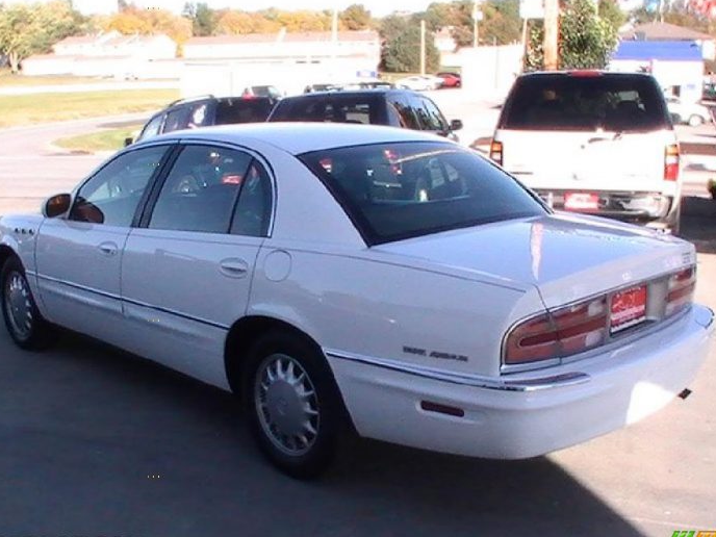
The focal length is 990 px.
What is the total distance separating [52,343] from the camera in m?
6.92

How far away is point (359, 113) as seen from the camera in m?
12.2

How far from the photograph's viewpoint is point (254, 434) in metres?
4.85

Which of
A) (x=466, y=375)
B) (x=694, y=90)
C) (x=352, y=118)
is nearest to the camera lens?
(x=466, y=375)

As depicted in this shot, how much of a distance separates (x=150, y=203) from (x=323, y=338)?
1.75 meters

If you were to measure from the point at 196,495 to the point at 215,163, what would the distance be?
1749mm

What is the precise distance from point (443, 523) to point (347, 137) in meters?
2.10

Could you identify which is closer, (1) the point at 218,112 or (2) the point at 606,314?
(2) the point at 606,314

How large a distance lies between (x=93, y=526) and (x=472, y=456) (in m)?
1.65

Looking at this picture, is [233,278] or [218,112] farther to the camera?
[218,112]

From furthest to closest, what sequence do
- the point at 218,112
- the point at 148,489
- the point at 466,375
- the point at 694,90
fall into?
1. the point at 694,90
2. the point at 218,112
3. the point at 148,489
4. the point at 466,375

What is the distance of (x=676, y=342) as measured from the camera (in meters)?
4.40

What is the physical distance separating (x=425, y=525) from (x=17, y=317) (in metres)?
3.84

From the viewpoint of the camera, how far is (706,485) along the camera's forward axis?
4551 mm

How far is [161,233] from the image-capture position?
17.5ft

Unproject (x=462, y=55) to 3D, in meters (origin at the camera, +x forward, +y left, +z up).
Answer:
(71.06, -7.50, 15.26)

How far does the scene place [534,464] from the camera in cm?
482

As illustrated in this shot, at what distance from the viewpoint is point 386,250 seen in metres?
4.23

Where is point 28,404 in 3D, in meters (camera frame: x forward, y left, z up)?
(5.81, 1.93, -0.80)

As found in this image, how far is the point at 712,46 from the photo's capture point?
233 feet

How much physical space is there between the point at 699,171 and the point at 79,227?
1608cm

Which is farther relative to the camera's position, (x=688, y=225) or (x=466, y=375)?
(x=688, y=225)

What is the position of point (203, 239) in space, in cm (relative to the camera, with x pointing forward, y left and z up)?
(503, 78, 15)
